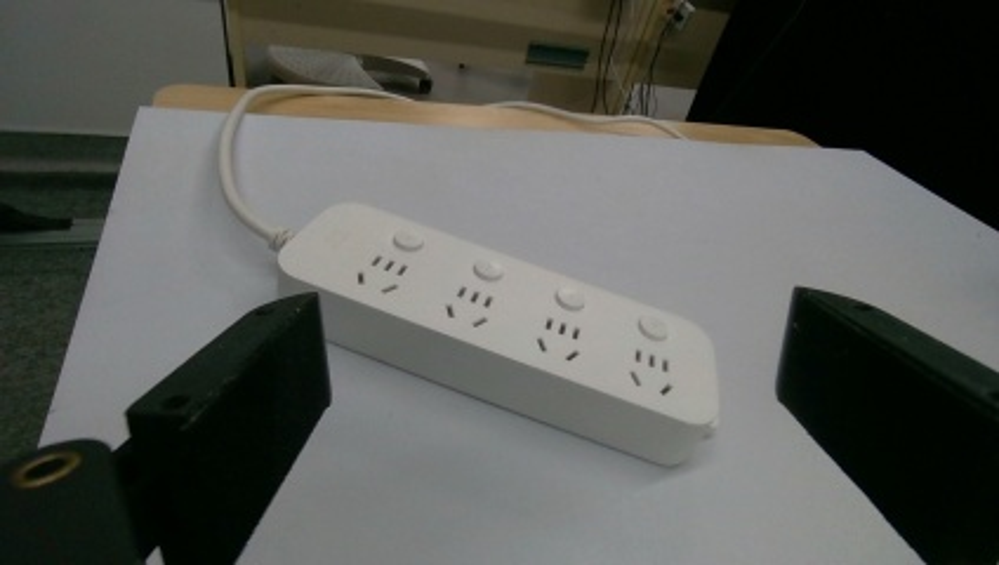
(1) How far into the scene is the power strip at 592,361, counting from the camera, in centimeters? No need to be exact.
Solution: 22 cm.
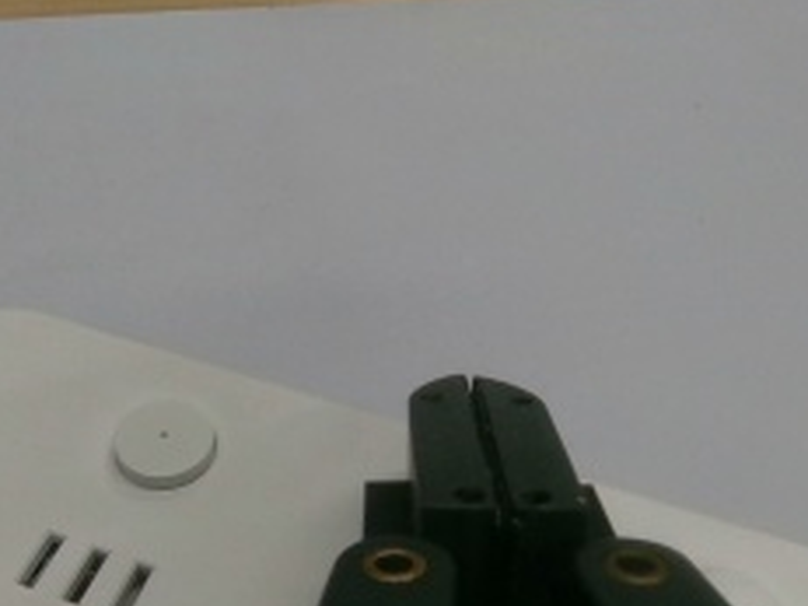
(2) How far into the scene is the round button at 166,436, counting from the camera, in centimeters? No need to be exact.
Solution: 11 cm.
